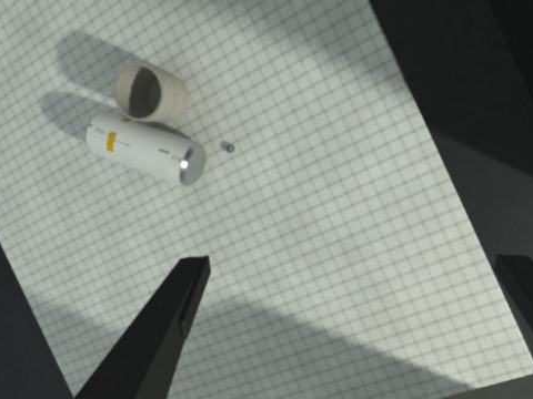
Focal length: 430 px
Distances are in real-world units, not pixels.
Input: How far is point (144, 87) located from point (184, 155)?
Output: 11 cm.
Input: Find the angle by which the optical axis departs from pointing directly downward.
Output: 21°.
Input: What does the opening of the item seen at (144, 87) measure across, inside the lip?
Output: 6 cm.
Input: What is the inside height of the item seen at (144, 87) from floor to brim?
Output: 6 cm.
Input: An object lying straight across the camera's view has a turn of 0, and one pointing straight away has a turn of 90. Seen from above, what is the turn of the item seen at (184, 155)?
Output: 17°.
